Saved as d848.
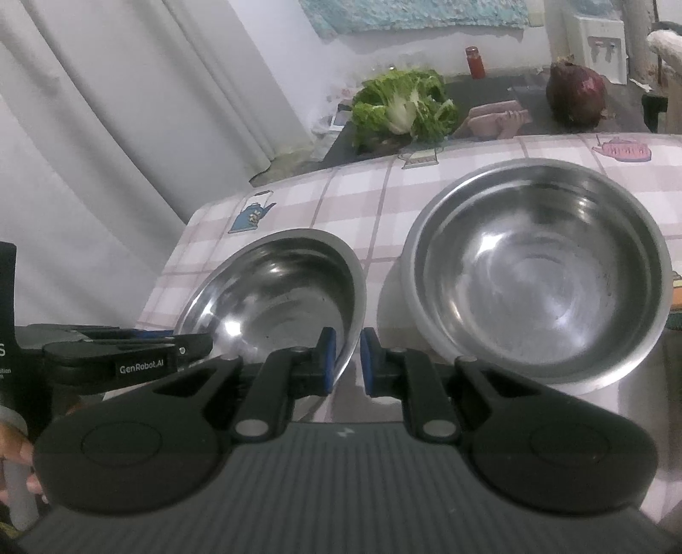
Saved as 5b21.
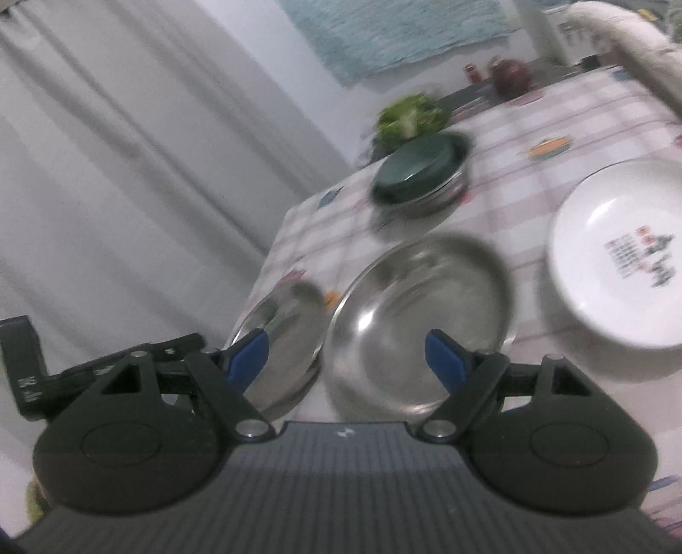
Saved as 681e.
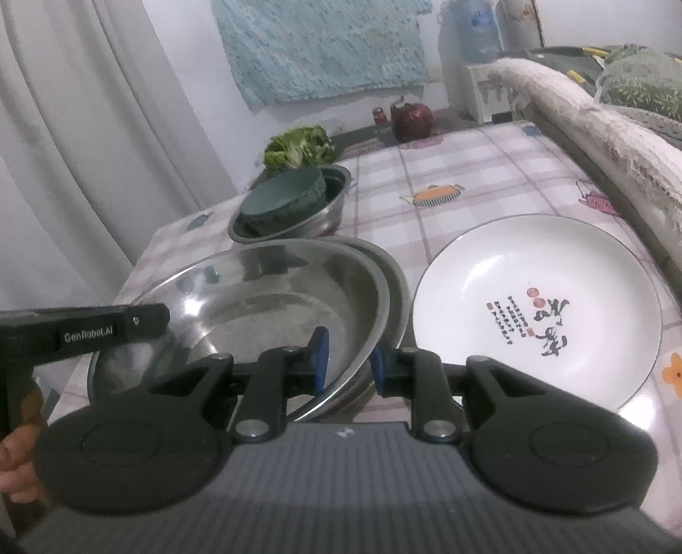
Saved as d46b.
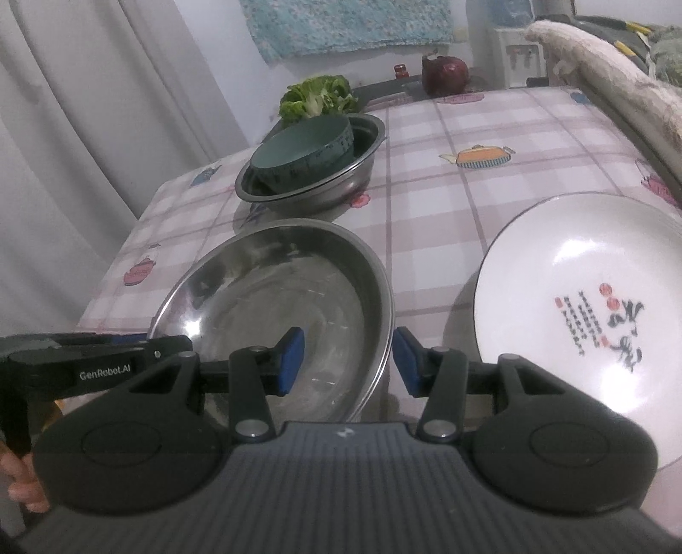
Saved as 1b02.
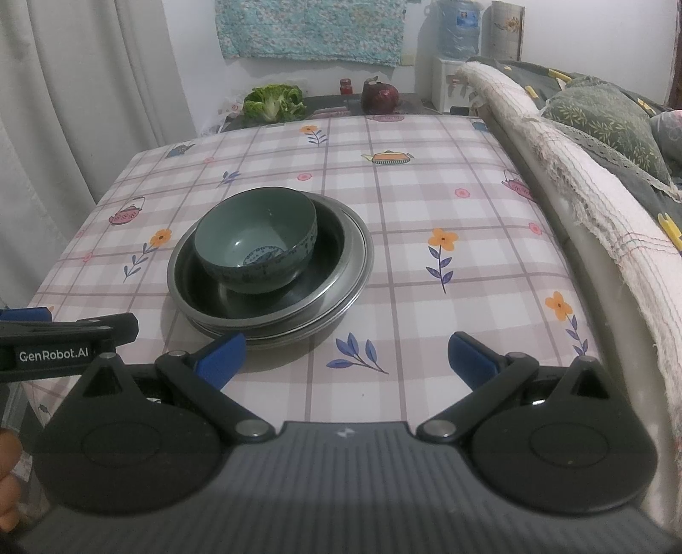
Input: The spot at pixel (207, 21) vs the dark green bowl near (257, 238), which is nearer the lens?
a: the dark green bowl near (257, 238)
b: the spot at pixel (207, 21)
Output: a: the dark green bowl near (257, 238)
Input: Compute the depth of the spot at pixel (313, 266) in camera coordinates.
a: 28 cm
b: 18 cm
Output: a: 28 cm
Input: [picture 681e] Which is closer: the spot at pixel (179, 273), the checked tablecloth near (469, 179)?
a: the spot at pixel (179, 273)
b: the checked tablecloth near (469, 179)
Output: a: the spot at pixel (179, 273)
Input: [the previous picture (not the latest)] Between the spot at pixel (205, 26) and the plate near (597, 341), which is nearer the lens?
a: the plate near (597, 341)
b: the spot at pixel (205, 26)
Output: a: the plate near (597, 341)
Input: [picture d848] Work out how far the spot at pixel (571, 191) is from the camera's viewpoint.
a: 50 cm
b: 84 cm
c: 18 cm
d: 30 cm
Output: c: 18 cm
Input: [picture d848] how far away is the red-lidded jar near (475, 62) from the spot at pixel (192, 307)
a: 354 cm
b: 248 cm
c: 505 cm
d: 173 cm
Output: d: 173 cm
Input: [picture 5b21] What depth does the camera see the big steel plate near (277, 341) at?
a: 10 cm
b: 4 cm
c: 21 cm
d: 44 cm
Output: d: 44 cm
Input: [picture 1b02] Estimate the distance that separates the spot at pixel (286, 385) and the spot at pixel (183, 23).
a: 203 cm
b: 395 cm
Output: a: 203 cm
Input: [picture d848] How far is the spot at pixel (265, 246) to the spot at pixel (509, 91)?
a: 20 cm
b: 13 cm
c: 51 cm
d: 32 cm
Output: c: 51 cm
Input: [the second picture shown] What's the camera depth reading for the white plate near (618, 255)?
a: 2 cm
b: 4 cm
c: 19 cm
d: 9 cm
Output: c: 19 cm
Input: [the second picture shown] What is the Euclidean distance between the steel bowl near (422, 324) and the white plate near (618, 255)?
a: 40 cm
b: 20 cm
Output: b: 20 cm
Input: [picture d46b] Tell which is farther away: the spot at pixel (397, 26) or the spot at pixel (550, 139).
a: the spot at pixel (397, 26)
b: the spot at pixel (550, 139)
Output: a: the spot at pixel (397, 26)
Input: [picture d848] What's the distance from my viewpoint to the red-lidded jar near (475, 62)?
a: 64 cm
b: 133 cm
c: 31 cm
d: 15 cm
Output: b: 133 cm
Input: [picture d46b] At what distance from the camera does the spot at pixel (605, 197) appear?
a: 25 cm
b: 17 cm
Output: b: 17 cm
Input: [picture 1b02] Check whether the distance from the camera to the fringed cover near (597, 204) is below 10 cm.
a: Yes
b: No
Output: b: No
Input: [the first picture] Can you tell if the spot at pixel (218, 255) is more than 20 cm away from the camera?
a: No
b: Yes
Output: b: Yes
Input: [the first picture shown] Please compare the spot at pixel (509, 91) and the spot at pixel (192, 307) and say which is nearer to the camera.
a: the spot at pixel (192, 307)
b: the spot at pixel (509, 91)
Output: a: the spot at pixel (192, 307)
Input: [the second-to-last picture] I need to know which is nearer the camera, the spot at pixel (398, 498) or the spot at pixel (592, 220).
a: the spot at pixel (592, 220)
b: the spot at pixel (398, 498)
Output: b: the spot at pixel (398, 498)
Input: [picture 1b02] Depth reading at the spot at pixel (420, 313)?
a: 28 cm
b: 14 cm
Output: a: 28 cm
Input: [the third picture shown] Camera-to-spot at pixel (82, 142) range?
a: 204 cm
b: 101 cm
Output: b: 101 cm
